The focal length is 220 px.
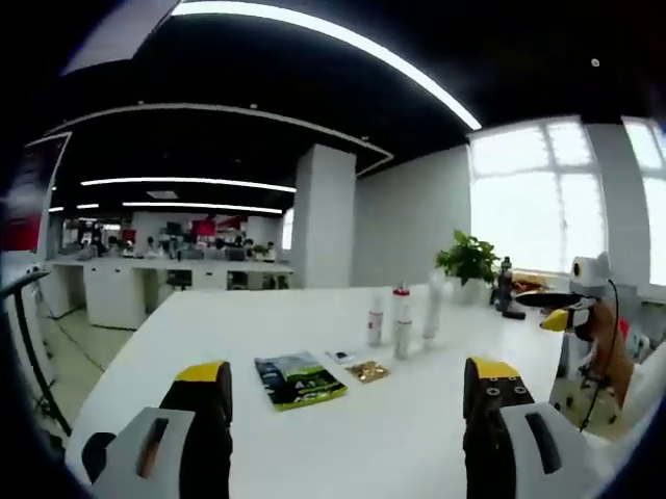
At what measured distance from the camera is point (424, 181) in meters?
2.809

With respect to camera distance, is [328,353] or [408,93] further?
[408,93]

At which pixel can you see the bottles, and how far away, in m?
[401,324], 0.421 m

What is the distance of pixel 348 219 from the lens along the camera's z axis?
10.365ft

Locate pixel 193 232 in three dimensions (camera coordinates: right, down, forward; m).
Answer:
(-3.142, -0.633, 3.812)

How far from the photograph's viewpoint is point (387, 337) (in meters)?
0.540

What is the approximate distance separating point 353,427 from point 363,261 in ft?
11.855

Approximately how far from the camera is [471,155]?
214.9 cm

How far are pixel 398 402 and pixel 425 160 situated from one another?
10.546 ft

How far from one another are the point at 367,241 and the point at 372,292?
2619 mm

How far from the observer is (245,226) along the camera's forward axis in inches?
182.30

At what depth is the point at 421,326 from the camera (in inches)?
24.93

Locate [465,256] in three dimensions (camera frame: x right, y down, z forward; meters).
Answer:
(0.598, -0.031, 0.962)

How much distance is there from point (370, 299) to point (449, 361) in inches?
24.25

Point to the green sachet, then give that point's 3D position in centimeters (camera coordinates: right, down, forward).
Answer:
(301,378), at (-6.8, 18.9, 31.9)

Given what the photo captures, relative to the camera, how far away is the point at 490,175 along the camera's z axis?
196.4 cm

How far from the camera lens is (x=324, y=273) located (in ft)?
9.839

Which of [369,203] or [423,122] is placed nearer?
[423,122]
